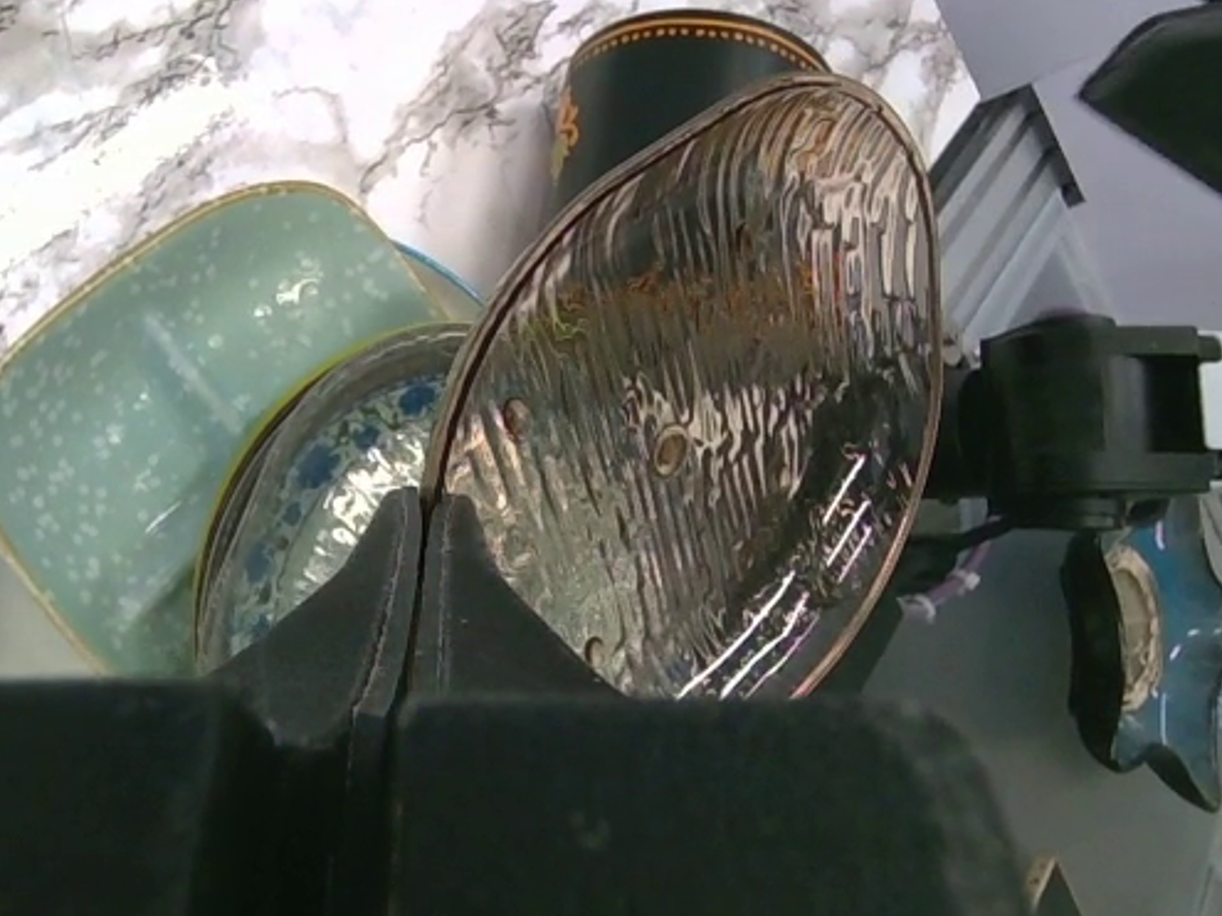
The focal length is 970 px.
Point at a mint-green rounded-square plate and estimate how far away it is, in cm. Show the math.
Pixel: (107, 428)
Endpoints: (36, 596), (329, 189)
Size in pixels = √((329 - 36)² + (596 - 189)²) = 501 px
Physical size ≈ 13.1 cm
Depth = focal length × physical size / size in pixels = 970 × 13.1 / 501 = 25.4 cm
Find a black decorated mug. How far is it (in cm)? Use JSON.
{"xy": [650, 70], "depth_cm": 33.2}
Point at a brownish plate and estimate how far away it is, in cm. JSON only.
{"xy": [689, 428], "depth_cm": 17.6}
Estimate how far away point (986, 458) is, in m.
0.421
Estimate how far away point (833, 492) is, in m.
0.204
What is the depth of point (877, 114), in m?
0.182
